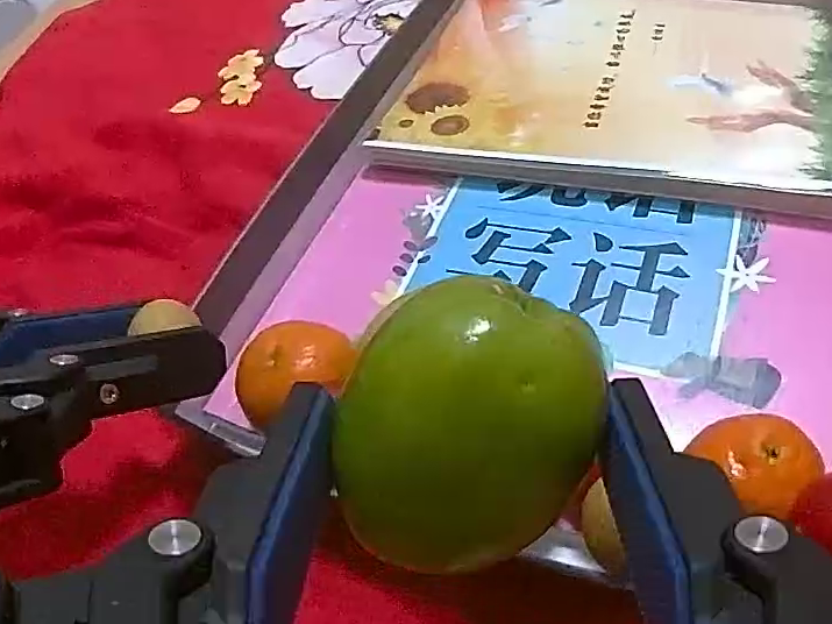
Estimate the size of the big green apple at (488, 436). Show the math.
True size ≈ 4.1 cm
Edge pixels: (342, 387), (589, 471)
Apparent size = √((589 - 342)² + (471 - 387)²) = 261 px
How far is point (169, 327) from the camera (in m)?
0.179
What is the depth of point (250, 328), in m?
0.254
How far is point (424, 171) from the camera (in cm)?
30.1
